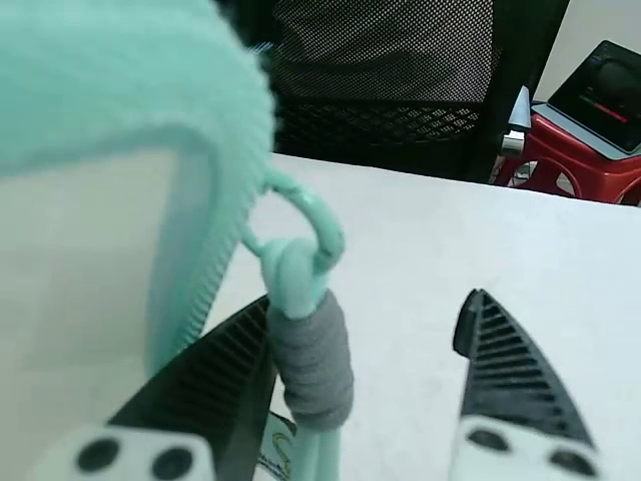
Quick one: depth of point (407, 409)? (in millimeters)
About 230 mm

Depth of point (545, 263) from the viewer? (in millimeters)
About 318 mm

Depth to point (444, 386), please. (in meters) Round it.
About 0.24 m

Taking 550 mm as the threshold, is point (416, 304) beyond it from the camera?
No

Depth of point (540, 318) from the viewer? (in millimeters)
About 281 mm

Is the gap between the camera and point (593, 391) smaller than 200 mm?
No

